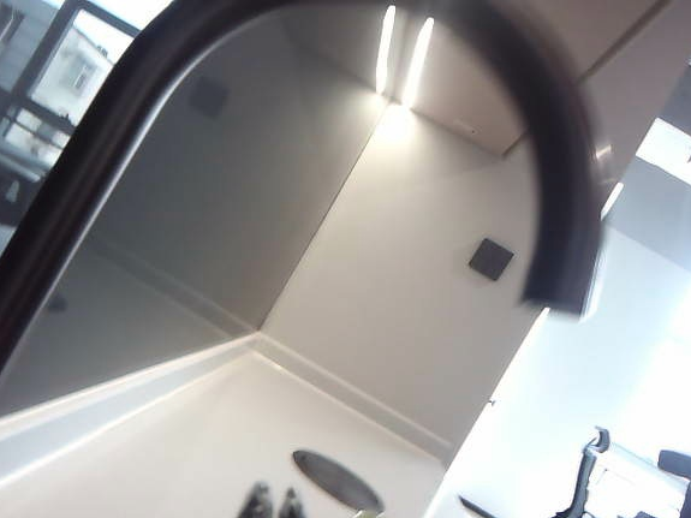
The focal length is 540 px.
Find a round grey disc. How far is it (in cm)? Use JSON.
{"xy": [337, 480], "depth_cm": 86.2}
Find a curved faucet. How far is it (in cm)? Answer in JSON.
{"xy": [115, 158], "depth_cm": 21.3}
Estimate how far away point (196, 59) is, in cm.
21.6
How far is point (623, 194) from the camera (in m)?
3.77
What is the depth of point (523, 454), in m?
3.82
